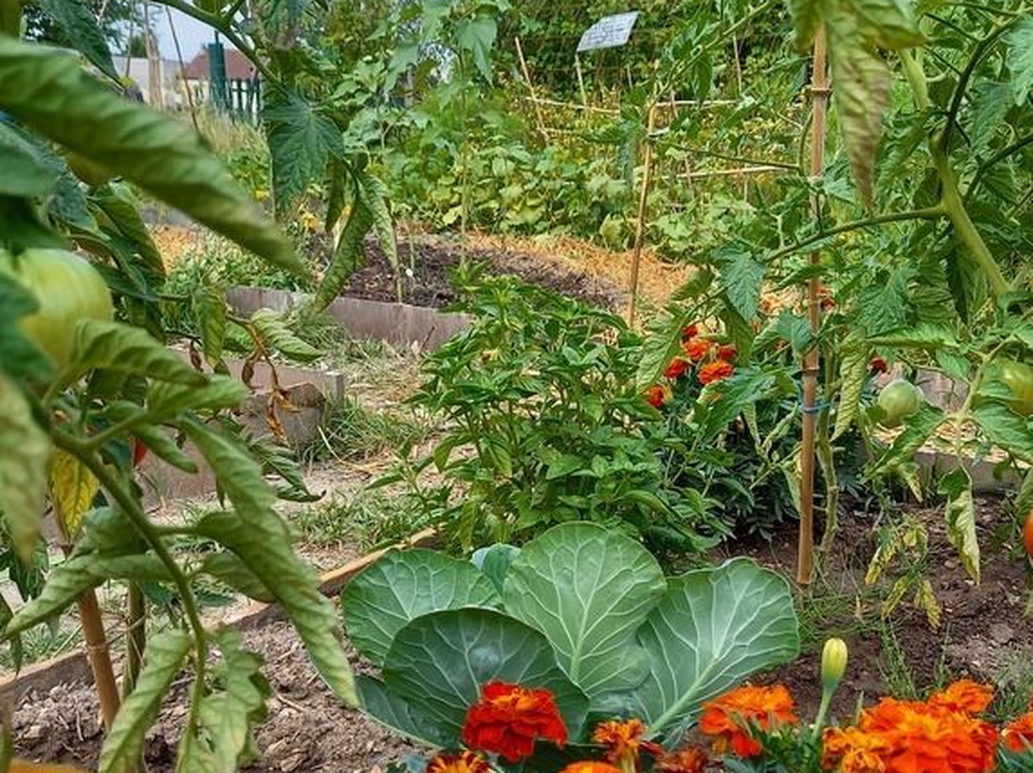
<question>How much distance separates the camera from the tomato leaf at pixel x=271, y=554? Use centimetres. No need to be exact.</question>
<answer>About 49 cm from the camera.</answer>
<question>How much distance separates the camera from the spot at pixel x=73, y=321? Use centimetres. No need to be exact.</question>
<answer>About 46 cm from the camera.</answer>
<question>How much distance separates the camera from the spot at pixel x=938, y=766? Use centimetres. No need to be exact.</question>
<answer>About 70 cm from the camera.</answer>
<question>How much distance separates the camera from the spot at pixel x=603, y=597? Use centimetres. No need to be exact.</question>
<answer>About 96 cm from the camera.</answer>
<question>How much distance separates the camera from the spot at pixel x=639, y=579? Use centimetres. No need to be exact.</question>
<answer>About 96 cm from the camera.</answer>
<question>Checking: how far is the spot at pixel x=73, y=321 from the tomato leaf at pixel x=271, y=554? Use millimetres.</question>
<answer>Roughly 97 mm.</answer>
